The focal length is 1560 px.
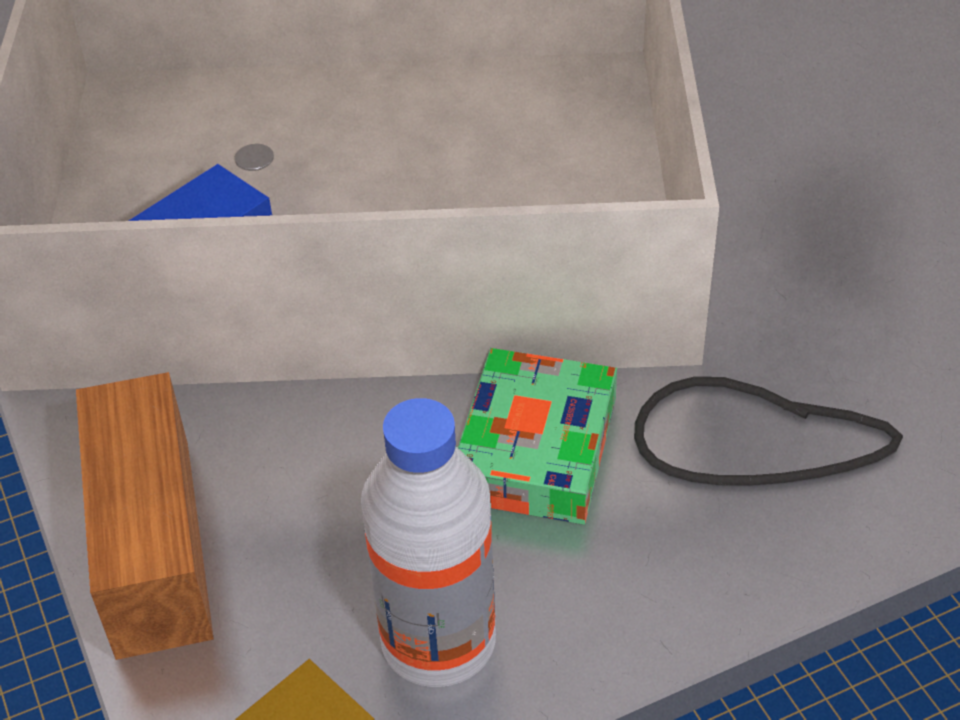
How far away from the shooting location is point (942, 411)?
0.860 m

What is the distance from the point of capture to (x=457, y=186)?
99.5cm

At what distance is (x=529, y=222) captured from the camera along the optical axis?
0.805 meters

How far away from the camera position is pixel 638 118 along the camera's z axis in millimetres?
1036

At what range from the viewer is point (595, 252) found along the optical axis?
822mm

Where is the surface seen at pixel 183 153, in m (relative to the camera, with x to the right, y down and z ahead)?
(-0.195, -0.136, 1.026)

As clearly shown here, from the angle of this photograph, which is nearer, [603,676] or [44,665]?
[603,676]

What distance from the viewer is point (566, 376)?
848 mm

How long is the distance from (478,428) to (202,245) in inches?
6.82

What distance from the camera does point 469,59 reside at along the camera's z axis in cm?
108.5

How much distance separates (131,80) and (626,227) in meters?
0.436

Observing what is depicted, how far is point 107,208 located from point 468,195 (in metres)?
0.229

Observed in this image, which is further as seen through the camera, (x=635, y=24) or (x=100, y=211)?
(x=635, y=24)

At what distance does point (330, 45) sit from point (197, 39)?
9.1cm

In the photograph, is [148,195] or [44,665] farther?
[44,665]

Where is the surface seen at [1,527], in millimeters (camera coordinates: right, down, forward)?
(-613, 215, 2000)

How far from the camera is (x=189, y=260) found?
2.690 feet

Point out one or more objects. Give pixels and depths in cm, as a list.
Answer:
- coin (254, 157): 101.8 cm
- bottle (430, 549): 67.0 cm
